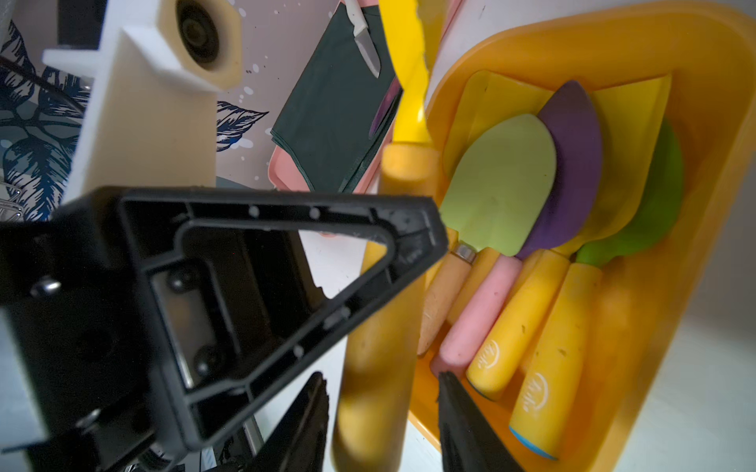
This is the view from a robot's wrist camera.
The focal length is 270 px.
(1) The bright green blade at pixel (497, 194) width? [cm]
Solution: 6.8 centimeters
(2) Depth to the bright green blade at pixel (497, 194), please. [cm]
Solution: 19.8 centimeters
